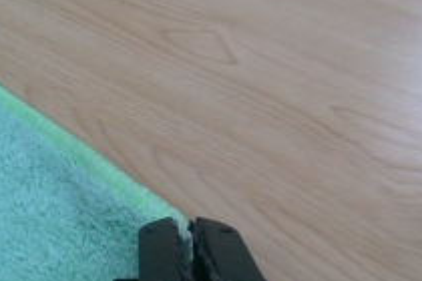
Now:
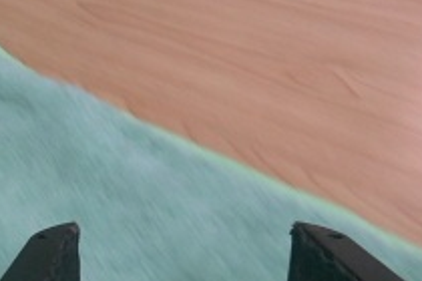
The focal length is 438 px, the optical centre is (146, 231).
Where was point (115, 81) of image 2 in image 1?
out of view
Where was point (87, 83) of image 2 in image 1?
out of view
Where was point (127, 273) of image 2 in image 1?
out of view
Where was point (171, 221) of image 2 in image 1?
out of view
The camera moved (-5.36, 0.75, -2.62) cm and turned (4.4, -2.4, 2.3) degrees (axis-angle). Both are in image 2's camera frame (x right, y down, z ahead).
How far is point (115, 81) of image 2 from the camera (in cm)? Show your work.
Same point in image 1: out of view, so can't triangulate
Depth ≈ 20.2 cm
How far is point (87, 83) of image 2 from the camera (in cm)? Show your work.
Same point in image 1: out of view, so can't triangulate
Depth ≈ 20.3 cm
